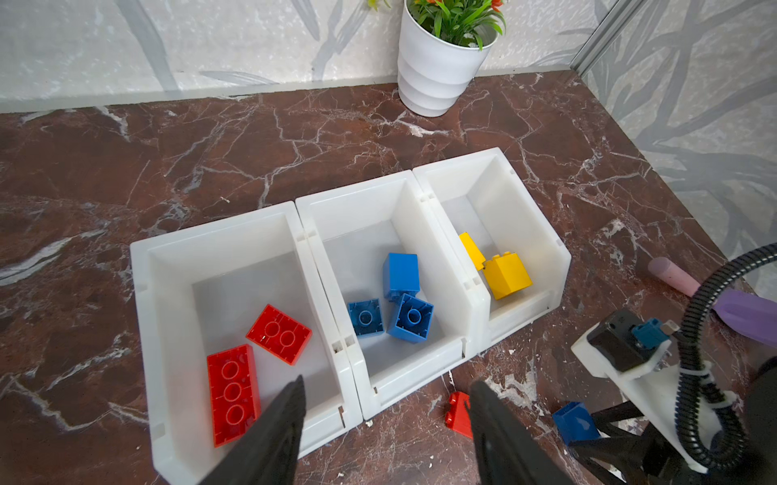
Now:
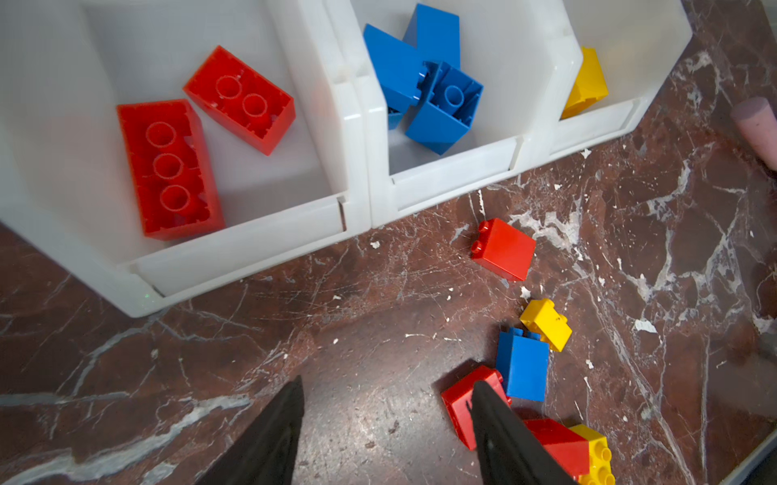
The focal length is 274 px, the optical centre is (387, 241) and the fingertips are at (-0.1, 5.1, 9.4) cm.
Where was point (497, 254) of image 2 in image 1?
[464, 425]
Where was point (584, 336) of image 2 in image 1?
out of view
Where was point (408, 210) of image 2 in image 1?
[390, 403]
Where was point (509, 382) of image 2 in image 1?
out of view
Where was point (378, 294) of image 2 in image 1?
[373, 468]
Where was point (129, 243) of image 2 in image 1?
[205, 455]
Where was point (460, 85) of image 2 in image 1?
[418, 307]
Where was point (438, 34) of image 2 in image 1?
[403, 270]
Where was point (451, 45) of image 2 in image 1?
[412, 275]
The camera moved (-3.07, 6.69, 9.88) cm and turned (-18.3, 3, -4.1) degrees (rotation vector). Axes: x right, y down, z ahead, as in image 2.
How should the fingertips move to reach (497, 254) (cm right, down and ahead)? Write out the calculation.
Same point in image 1: (464, 425)
Lens distortion: small
Without the rotation = (464, 425) rotated by (18.3, -3, 4.1) degrees = (431, 320)
Disparity in x = 431 - 497 = -66 px
Pixels from centre = 431 - 387 = 44 px
Depth = (focal length * move right - pixels from centre * move ahead) / disparity = (274 * (-3.07) - 44 * 9.88) / (-66) = (-841.18 - 434.72) / (-66) = -1275.9 / (-66) = 19.3 cm
Right of the camera = (x - centre x) * depth / focal length = (497 - 387) * 19.3 / 274 = 7.7 cm
Down from the camera = (y - centre y) * depth / focal length = (254 - 241) * 19.3 / 274 = 0.9 cm
From the fingertips = (right, down, depth) - fingertips = (7.7, 0.9, 19.3) - (-0.1, 5.1, 9.4) = (7.8, -4.2, 9.9) cm
Between the fingers? no
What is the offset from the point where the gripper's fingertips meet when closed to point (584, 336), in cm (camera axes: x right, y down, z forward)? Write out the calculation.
Same point in image 1: out of view, so can't triangulate
Depth by eye ≈ 22.9 cm
Right of the camera ≈ 16.6 cm
Down from the camera ≈ 7.5 cm
From the fingertips = (right, down, depth) - fingertips = (16.6, 7.5, 22.9) - (-0.1, 5.1, 9.4) = (16.7, 2.4, 13.5) cm
Between the fingers? no
